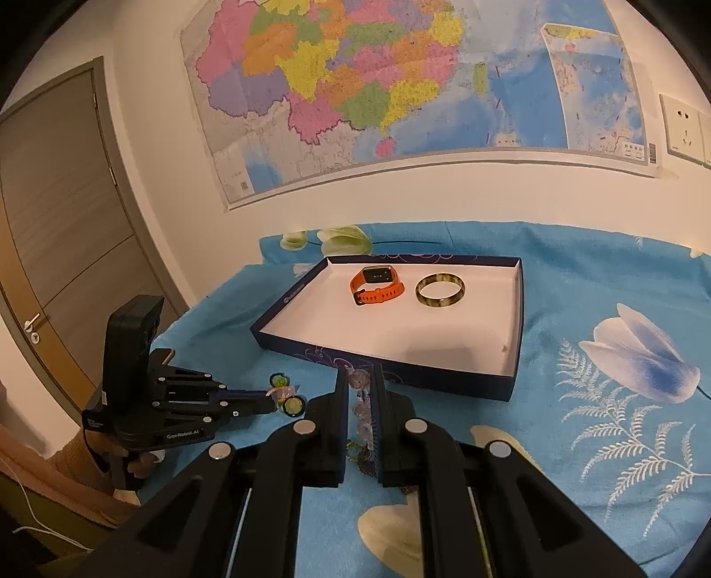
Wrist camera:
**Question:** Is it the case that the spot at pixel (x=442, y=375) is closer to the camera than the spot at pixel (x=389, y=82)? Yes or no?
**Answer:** Yes

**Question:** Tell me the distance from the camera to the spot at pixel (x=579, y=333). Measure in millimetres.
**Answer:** 203 millimeters

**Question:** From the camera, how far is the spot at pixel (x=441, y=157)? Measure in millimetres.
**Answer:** 342 millimeters

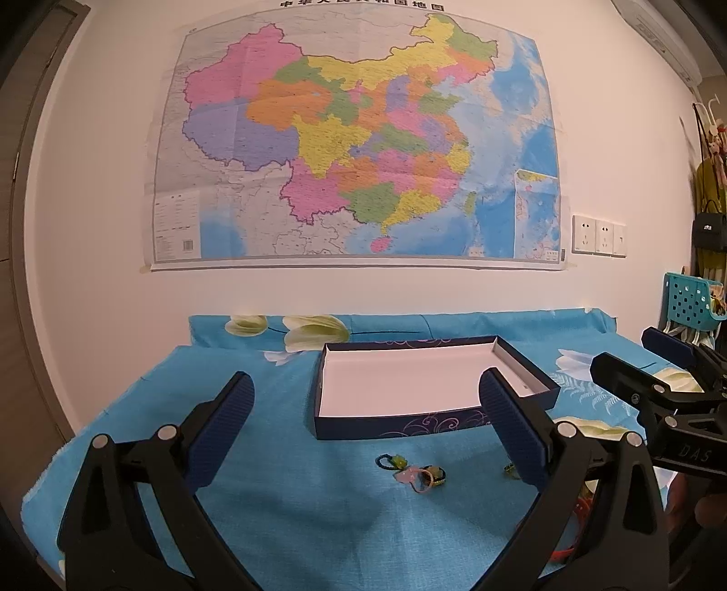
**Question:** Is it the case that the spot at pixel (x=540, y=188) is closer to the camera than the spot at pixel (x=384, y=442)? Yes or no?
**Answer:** No

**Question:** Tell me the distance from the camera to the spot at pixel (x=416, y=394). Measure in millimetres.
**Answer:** 341 millimeters

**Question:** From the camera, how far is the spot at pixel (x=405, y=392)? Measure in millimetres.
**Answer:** 345 millimeters

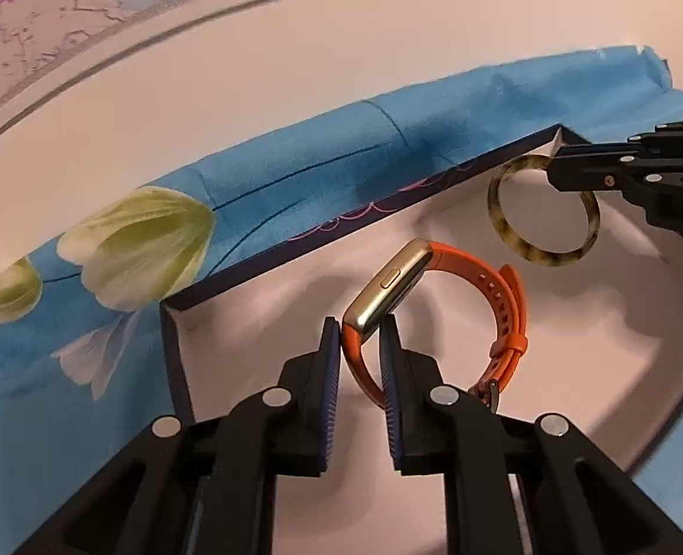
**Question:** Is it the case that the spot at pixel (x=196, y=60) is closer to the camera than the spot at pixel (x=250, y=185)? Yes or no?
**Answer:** Yes

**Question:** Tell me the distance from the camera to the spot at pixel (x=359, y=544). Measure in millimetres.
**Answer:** 122 millimeters

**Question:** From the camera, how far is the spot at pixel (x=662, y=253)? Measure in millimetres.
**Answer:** 171 millimeters

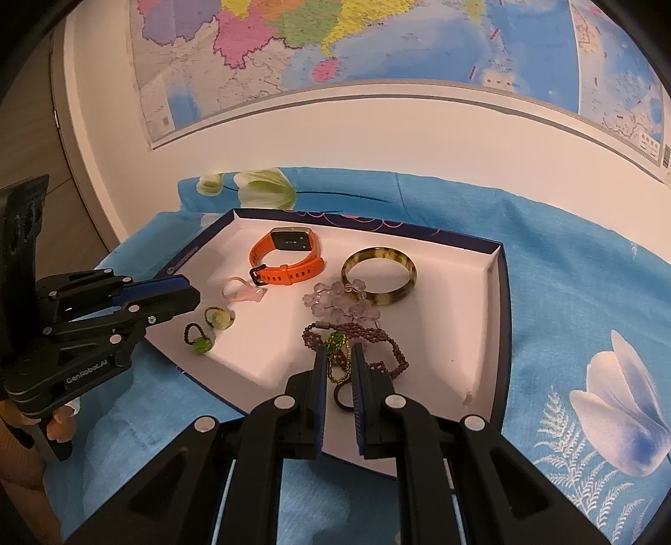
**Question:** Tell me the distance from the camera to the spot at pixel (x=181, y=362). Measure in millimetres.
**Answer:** 174 millimeters

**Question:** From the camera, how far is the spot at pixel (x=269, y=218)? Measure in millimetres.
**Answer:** 275 millimeters

